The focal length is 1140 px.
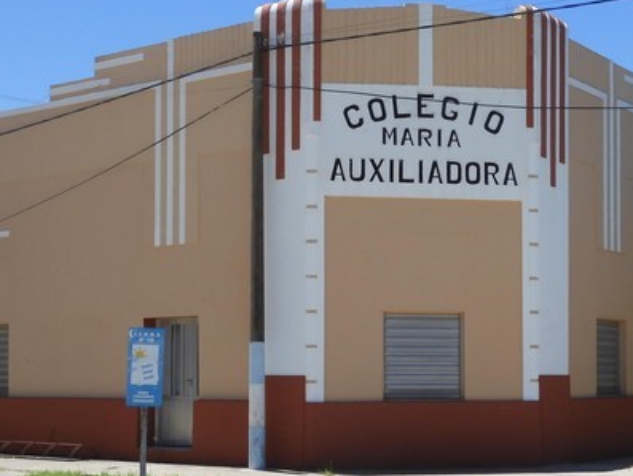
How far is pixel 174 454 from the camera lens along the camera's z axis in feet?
67.0

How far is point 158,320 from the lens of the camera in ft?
69.4

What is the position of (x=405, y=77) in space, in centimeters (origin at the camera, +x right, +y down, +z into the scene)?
(151, -269, 1935)

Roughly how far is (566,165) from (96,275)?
8.98 m

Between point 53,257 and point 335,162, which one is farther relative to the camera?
point 53,257

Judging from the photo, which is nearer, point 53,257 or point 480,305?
point 480,305

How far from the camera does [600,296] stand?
2099cm

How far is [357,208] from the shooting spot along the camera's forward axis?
19037 mm

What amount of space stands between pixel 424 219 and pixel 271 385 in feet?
12.3

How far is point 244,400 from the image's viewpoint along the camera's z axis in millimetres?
19429

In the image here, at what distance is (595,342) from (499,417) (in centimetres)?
309

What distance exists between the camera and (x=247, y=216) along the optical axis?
19880 millimetres

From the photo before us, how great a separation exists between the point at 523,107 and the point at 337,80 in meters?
3.22

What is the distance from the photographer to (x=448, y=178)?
19.2 meters

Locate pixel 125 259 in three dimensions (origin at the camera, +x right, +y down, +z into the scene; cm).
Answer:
(-354, 41, 2152)

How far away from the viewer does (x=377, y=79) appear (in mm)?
19354

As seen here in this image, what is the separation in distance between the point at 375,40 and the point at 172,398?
24.2 ft

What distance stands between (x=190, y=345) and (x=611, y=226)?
8.22 metres

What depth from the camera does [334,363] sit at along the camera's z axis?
1872 centimetres

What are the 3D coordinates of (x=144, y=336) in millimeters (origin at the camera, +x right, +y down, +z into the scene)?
(-2562, 1467, 17223)

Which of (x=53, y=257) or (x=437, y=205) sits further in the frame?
(x=53, y=257)
